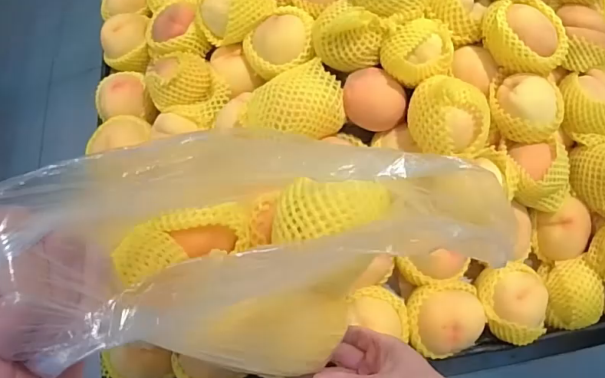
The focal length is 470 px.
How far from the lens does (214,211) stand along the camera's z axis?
1.169ft

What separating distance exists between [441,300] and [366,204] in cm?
20.7

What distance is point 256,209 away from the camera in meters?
0.404

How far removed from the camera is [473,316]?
485mm

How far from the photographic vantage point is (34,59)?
1.759 meters

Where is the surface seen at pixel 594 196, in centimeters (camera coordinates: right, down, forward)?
(33.8, -0.7, 47.7)

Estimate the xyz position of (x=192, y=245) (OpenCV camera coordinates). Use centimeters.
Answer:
(-8.6, 4.3, 36.1)

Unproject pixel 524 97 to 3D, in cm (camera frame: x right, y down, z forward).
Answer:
(23.1, -10.5, 45.6)

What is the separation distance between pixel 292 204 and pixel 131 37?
474 millimetres

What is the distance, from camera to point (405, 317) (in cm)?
50.0

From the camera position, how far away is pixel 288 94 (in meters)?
0.492

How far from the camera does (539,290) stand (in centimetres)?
49.3

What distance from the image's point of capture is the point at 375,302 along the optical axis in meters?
0.493

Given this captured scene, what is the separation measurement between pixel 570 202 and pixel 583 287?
9.9 centimetres

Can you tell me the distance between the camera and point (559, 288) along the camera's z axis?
484 mm
